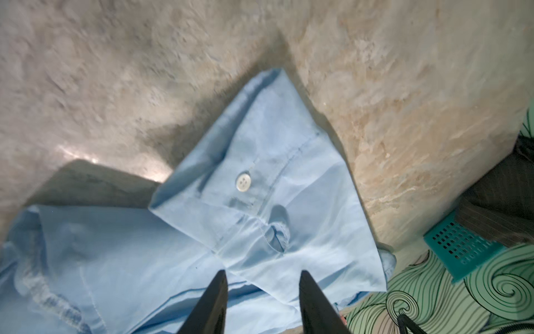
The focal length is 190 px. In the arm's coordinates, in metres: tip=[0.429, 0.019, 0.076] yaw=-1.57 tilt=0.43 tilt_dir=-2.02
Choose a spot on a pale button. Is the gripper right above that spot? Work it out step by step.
Pale button: pixel (243, 180)
Going straight down, the gripper lands at: (236, 211)
Error right in the image: about 0.008 m
Error up in the image: about 0.019 m
Image right, in the arm's axes = (cos(yaw), sin(yaw)) = (cos(-1.57), sin(-1.57)) = (0.001, -1.000)
Image up, in the arm's axes = (-sin(yaw), cos(yaw)) = (1.000, 0.001)
Move = error right * image right + error up * image up = 0.008 * (0.001, -1.000) + 0.019 * (1.000, 0.001) = (0.019, -0.008) m
Target = tip + move = (0.429, 0.019) + (0.019, -0.008) = (0.448, 0.011) m
Distance to move = sqrt(0.019^2 + (-0.008)^2) = 0.021 m
Lined up (within 0.02 m)? 0.021 >= 0.02, so no
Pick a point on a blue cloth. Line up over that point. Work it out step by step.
Blue cloth: pixel (106, 270)
Going straight down, the gripper lands at: (236, 211)
Error right in the image: about -0.077 m
Error up in the image: about -0.005 m
Image right, in the arm's axes = (cos(yaw), sin(yaw)) = (cos(-1.57), sin(-1.57)) = (0.001, -1.000)
Image up, in the arm's axes = (-sin(yaw), cos(yaw)) = (1.000, 0.001)
Move = error right * image right + error up * image up = -0.077 * (0.001, -1.000) + (-0.005) * (1.000, 0.001) = (-0.005, 0.077) m
Target = tip + move = (0.429, 0.019) + (-0.005, 0.077) = (0.424, 0.096) m
Distance to move = sqrt((-0.005)^2 + 0.077^2) = 0.077 m
Lined up to begin with (within 0.02 m)? 0.077 >= 0.02, so no
